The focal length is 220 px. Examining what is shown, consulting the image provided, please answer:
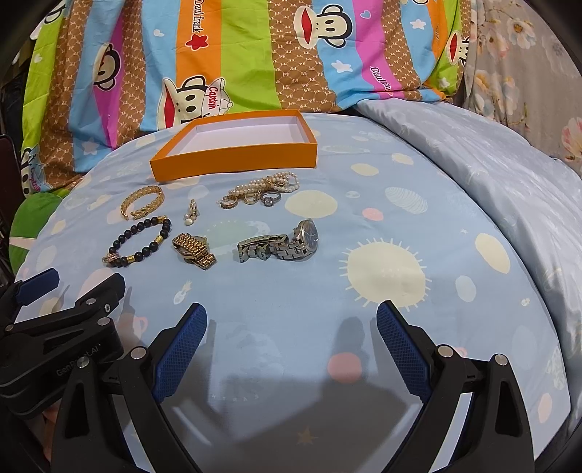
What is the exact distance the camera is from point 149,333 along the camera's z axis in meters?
0.119

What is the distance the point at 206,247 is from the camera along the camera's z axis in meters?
0.159

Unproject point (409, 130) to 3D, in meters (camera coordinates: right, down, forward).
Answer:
(0.214, -0.210, 0.334)

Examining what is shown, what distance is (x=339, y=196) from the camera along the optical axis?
21.7 centimetres

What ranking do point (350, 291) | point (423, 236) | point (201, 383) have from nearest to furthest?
point (201, 383) < point (350, 291) < point (423, 236)

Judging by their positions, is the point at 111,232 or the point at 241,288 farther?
the point at 111,232

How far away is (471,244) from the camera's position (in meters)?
0.171

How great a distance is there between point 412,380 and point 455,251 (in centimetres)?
14.8

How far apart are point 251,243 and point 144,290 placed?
9.2cm

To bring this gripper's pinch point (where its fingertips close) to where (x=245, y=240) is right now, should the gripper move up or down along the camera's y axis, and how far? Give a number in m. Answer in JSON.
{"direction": "up", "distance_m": 0.040}

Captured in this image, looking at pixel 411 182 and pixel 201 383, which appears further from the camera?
pixel 411 182

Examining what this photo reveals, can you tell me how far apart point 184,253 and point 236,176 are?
123 millimetres

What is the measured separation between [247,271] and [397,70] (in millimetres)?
817

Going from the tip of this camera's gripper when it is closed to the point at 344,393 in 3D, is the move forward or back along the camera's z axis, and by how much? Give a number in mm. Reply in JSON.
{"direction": "back", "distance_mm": 29}

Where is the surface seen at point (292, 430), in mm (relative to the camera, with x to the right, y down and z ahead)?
(0, 95, 87)

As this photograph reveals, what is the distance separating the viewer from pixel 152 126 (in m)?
0.477

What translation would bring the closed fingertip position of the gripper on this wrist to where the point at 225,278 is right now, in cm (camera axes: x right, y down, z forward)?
(-4.8, -1.3, 2.2)

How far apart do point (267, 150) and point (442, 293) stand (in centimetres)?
22.2

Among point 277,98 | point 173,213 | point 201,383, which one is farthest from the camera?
point 277,98

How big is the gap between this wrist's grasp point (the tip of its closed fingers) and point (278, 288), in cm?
2.2

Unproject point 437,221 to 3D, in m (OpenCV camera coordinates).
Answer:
(0.146, -0.024, 0.194)

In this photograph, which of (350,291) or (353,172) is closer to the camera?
(350,291)

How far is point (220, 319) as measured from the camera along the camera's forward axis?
13.0cm

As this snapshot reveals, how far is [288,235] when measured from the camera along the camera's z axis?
0.180 metres

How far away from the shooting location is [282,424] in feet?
0.292

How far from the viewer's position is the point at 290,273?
0.506ft

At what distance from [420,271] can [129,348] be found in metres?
0.217
